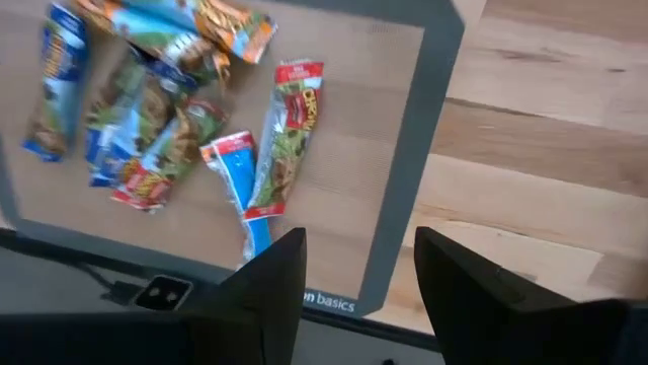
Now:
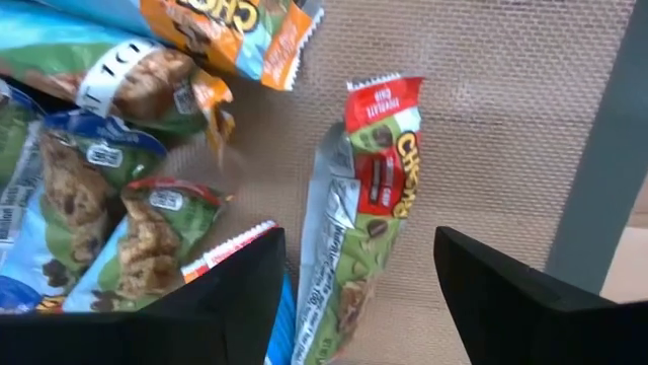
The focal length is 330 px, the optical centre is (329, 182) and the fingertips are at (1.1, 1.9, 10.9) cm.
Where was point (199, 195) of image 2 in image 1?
[212, 110]
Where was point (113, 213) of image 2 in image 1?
[170, 115]
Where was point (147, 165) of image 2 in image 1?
[188, 93]
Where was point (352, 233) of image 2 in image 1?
[281, 134]
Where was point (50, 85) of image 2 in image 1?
[151, 50]
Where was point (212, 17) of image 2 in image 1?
[222, 27]
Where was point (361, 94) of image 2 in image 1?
[286, 66]
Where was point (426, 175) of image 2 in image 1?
[325, 114]
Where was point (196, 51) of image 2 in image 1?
[216, 41]
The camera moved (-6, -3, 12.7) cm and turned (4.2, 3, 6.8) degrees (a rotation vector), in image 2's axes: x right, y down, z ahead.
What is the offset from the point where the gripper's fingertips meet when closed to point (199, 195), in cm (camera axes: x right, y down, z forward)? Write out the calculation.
Same point in image 1: (212, 110)
Lens distortion: small
Corrected for the turn = (212, 110) rotated by (-4.2, -3, -6.8) degrees = (187, 149)
Parallax in y = 149 - 195 = -46 px
Pixels from centre = 149 - 182 = -33 px
Depth = (focal length × move down - pixels from centre × move ahead) / parallax = (330 × (-3) - (-33) × 12.7) / (-46) = (-990 - (-419.1)) / (-46) = -570.9 / (-46) = 12.4 cm
Right of the camera = (x - centre x) × depth / focal length = (199 - 329) × 12.4 / 330 = -4.9 cm
Down from the camera = (y - centre y) × depth / focal length = (195 - 182) × 12.4 / 330 = 0.5 cm
Offset = (right, down, depth) - fingertips = (-4.9, 0.5, 12.4) - (1.1, 1.9, 10.9) = (-6.0, -1.4, 1.5) cm
Between the fingers? no
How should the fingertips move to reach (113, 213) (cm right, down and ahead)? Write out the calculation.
Same point in image 1: (170, 115)
Lens distortion: small
Corrected for the turn = (170, 115) rotated by (-4.2, -3, -6.8) degrees = (144, 159)
Parallax in y = 159 - 213 = -54 px
Pixels from centre = 159 - 182 = -23 px
Depth = (focal length × move down - pixels from centre × move ahead) / parallax = (330 × (-3) - (-23) × 12.7) / (-54) = (-990 - (-292.1)) / (-54) = -697.9 / (-54) = 12.9 cm
Right of the camera ≈ -8.6 cm
Down from the camera ≈ 1.2 cm
Offset = (right, down, depth) - fingertips = (-8.6, 1.2, 12.9) - (1.1, 1.9, 10.9) = (-9.7, -0.7, 2.0) cm
Between the fingers? no
